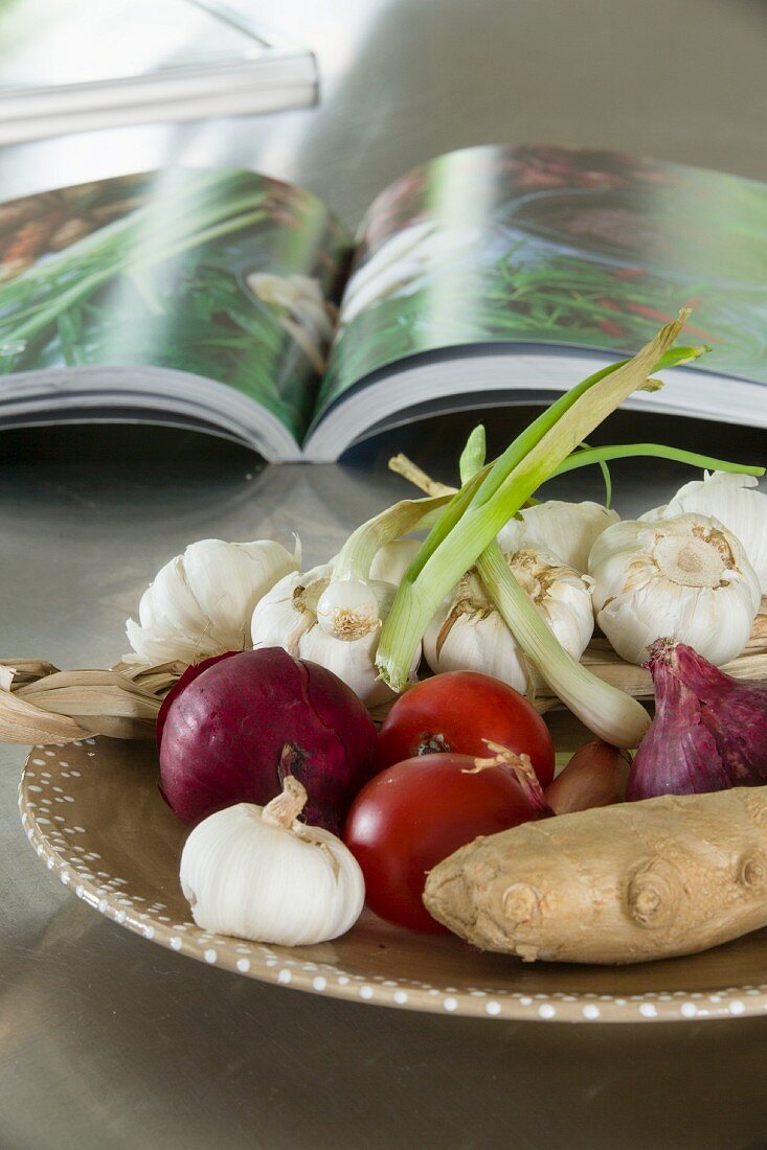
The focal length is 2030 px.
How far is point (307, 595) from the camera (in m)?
0.700
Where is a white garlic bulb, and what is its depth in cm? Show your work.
Location: (271, 874)
Edge pixels: (183, 851), (363, 899)
Size in the image = sqrt((363 - 183)^2 + (899 - 851)^2) = 186 px
Actual size: about 5.1 cm
Distance from the camera = focal length * actual size / size in the image = 2030 * 5.1 / 186 = 55.7 cm
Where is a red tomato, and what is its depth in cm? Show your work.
Location: (424, 826)
Edge pixels: (366, 881), (498, 768)
Size in the image = sqrt((498 - 366)^2 + (881 - 768)^2) = 174 px
Actual size: about 5.0 cm
Distance from the camera = focal length * actual size / size in the image = 2030 * 5.0 / 174 = 58.3 cm
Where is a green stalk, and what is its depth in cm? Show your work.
Location: (504, 501)
Edge pixels: (377, 663), (684, 311)
Size in the image = sqrt((684 - 377)^2 + (663 - 311)^2) = 467 px
Actual size: about 16.1 cm
Distance from the camera = focal length * actual size / size in the image = 2030 * 16.1 / 467 = 70.0 cm
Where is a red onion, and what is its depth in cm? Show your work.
Location: (264, 737)
Edge pixels: (158, 733), (377, 739)
Size in the image = sqrt((377 - 158)^2 + (739 - 733)^2) = 219 px
Actual size: about 6.7 cm
Distance from the camera = focal length * actual size / size in the image = 2030 * 6.7 / 219 = 62.1 cm
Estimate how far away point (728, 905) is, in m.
0.547
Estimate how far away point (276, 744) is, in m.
0.613
